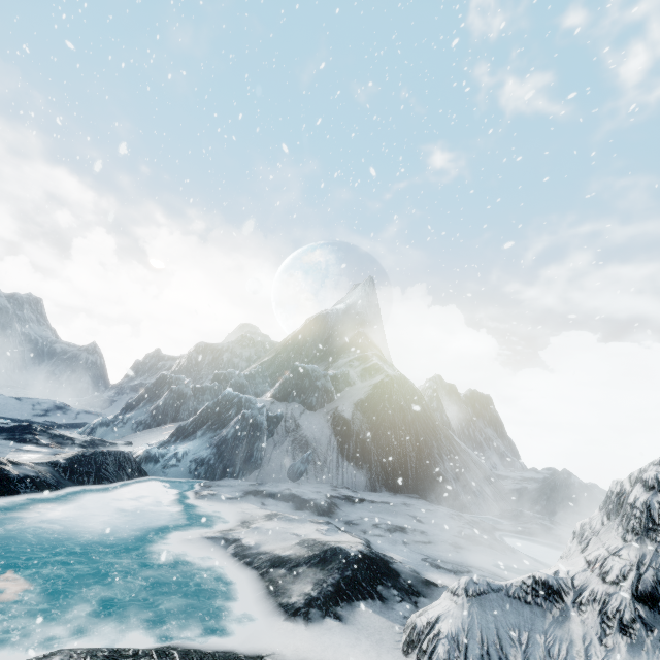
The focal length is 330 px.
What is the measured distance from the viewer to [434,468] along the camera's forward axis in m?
26.0

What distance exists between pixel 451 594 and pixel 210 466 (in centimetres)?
1756

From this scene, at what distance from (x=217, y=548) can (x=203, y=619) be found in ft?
10.6

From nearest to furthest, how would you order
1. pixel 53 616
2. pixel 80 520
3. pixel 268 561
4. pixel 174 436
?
pixel 53 616 → pixel 268 561 → pixel 80 520 → pixel 174 436

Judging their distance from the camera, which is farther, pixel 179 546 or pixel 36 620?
pixel 179 546

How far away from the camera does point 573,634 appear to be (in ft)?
18.4

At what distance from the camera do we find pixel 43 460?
579 inches

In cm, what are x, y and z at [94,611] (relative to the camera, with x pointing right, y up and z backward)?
(-442, -527, -619)

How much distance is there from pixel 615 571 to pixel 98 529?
1337 cm

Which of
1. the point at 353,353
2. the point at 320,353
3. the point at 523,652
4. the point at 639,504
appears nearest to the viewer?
the point at 523,652

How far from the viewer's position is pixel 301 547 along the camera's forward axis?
30.9 feet

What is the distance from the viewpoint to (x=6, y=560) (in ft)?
24.8

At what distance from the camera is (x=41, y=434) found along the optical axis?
832 inches

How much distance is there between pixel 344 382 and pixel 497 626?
1176 inches

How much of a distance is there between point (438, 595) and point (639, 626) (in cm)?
400

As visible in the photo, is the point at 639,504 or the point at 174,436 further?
the point at 174,436

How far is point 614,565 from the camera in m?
6.22

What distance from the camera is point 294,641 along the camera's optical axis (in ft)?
19.1

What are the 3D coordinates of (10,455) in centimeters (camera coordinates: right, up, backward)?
(-1587, -623, -1641)

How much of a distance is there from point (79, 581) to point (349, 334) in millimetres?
44558

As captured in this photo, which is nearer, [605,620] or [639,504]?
[605,620]

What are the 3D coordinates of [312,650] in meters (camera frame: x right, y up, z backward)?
(-0.29, -5.49, -5.66)

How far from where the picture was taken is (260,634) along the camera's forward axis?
235 inches
